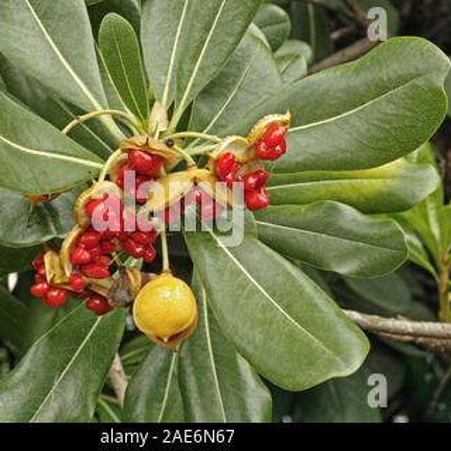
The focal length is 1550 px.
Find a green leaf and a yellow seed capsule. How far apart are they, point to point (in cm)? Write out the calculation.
Green leaf: at (360, 109), depth ≈ 33.5 cm
Yellow seed capsule: at (167, 310), depth ≈ 31.7 cm
Offset across the image ≈ 6.0 cm
Depth offset = 33.5 - 31.7 = 1.8 cm
Distance = √(offset across the image² + depth offset²) = √(6.0² + 1.8²) = 6.3 cm
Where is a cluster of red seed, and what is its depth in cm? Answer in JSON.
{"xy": [257, 176], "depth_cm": 32.3}
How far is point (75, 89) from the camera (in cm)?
34.2
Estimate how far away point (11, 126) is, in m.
0.306
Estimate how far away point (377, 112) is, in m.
0.332
